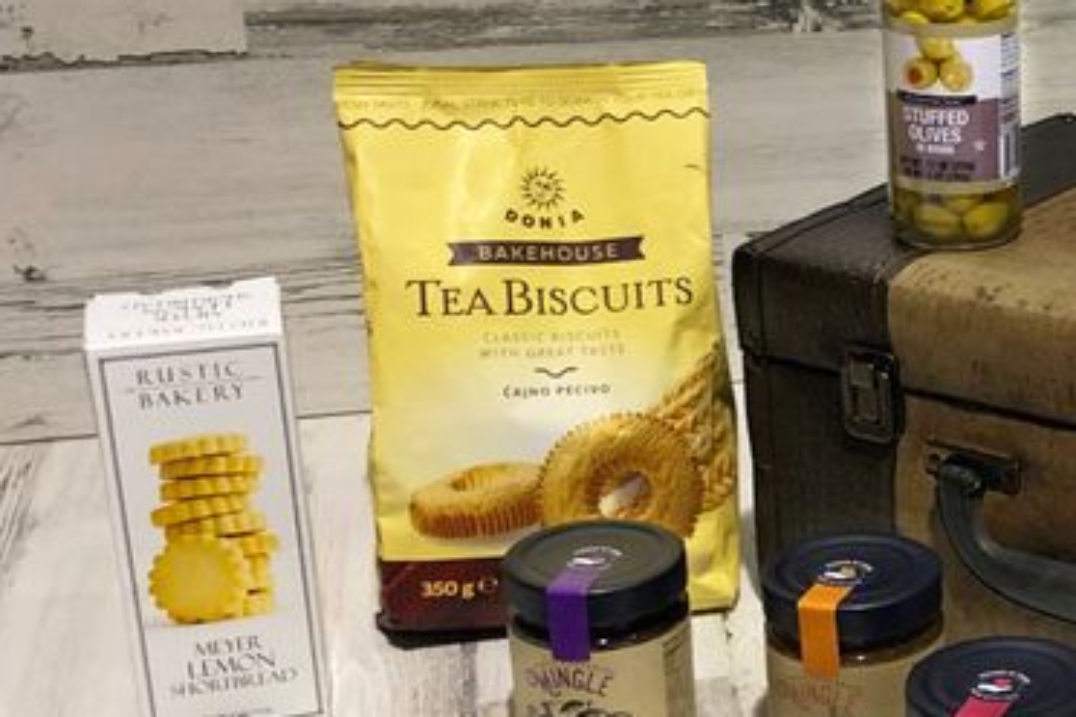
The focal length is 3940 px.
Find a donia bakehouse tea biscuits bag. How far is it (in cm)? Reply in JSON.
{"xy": [536, 319], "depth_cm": 156.7}
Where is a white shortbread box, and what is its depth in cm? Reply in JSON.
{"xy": [209, 504], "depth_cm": 147.3}
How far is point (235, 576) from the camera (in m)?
1.491
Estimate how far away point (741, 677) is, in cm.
156.9
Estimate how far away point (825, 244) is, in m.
1.556
